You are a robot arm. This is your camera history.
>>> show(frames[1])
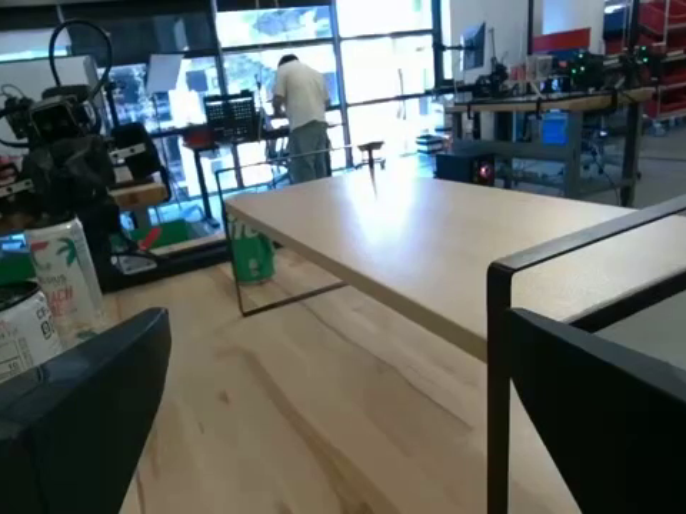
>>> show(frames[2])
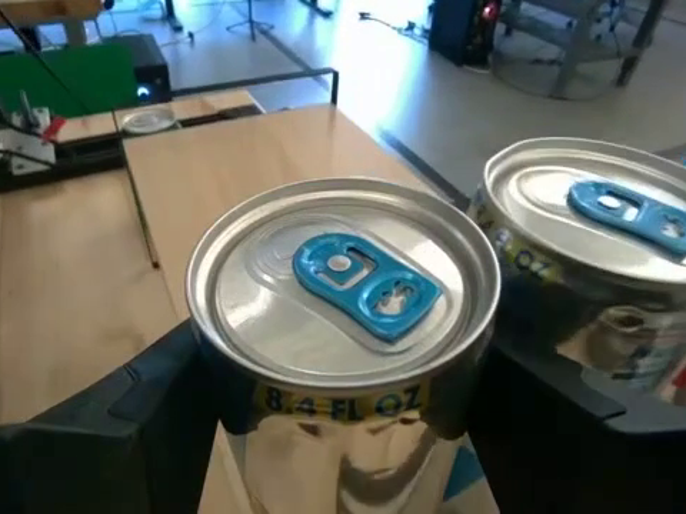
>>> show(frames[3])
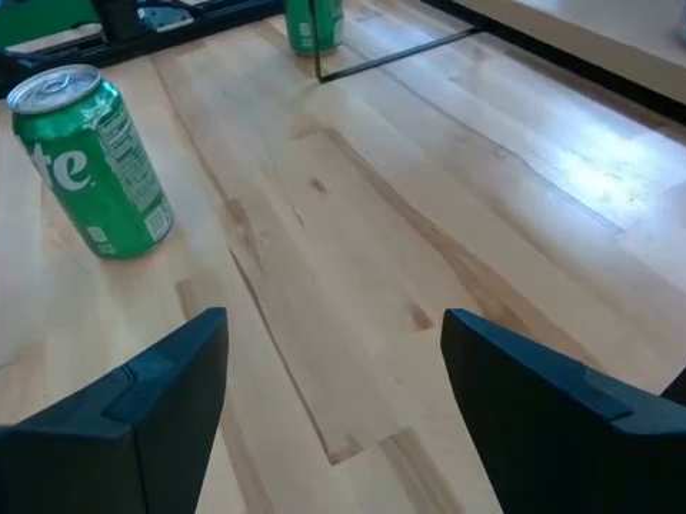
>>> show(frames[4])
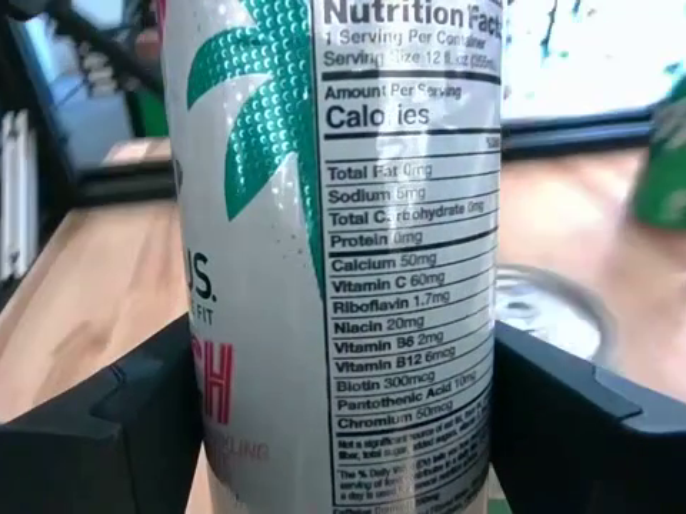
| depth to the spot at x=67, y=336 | 317 mm |
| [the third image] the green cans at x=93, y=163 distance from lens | 261 mm |
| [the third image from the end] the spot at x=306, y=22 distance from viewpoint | 3938 mm |
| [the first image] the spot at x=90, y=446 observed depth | 71 mm |
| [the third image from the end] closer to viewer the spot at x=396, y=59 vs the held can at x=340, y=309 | the held can at x=340, y=309 |
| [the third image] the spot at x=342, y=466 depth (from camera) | 223 mm |
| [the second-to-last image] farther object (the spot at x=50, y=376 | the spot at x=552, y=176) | the spot at x=552, y=176 |
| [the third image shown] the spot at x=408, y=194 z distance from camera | 352 mm |
